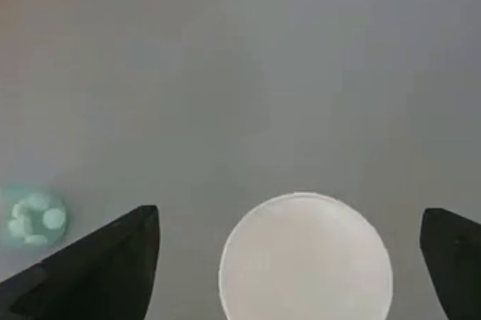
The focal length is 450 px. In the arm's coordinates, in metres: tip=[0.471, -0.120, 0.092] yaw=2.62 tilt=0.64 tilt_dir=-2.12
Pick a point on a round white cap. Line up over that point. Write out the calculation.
Round white cap: pixel (305, 278)
Going straight down, the gripper lands at: (290, 230)
Offset right in the image ~ 0.003 m
Offset up in the image ~ -0.012 m
Image right, in the arm's axes = (cos(yaw), sin(yaw)) = (cos(2.62), sin(2.62)) = (-0.867, 0.498)
Image up, in the arm's axes = (-sin(yaw), cos(yaw)) = (-0.498, -0.867)
Move = offset right * image right + offset up * image up = 0.003 * (-0.867, 0.498) + (-0.012) * (-0.498, -0.867) = (0.003, 0.012) m
Goal = tip + move = (0.471, -0.120) + (0.003, 0.012) = (0.474, -0.108) m
Length of the move = sqrt(0.003**2 + 0.012**2) = 0.012 m
Already lined up (within 0.02 m)? 0.012 < 0.02, so yes
